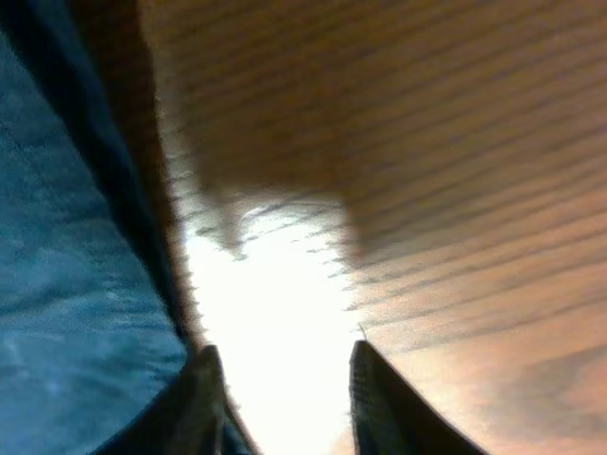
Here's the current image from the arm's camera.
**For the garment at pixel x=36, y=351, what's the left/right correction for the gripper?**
Left 7.8 cm.

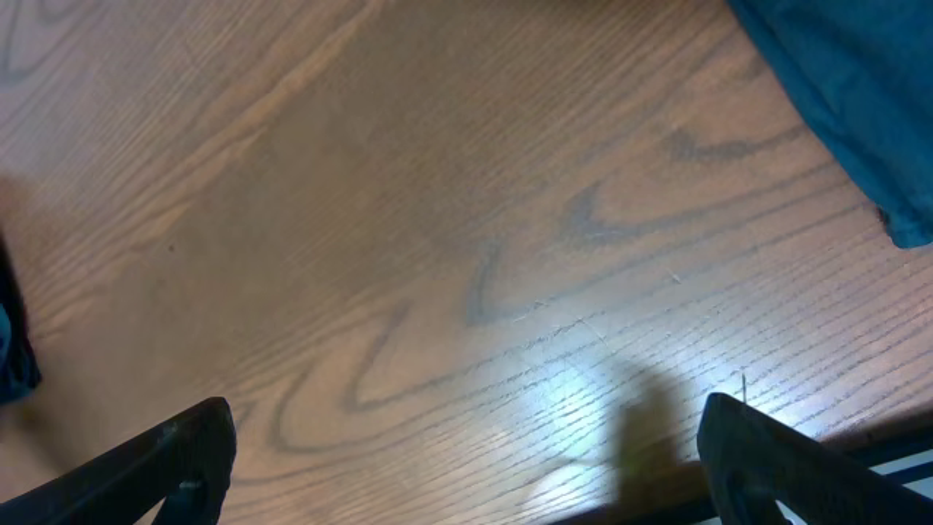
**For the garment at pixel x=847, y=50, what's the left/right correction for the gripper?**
Right 19.1 cm.

